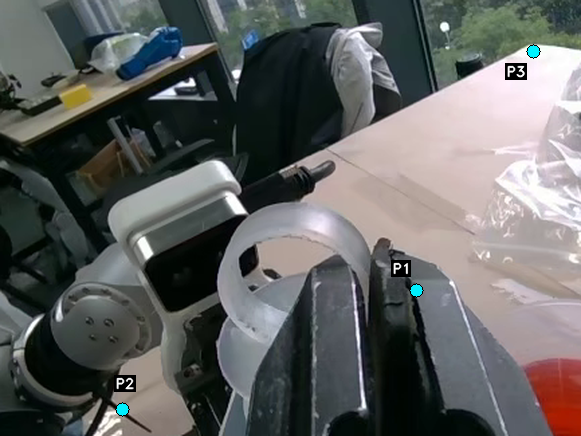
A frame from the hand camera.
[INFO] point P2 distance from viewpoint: 0.44 meters
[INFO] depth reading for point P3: 0.79 meters
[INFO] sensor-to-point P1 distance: 0.08 meters
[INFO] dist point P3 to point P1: 0.83 meters
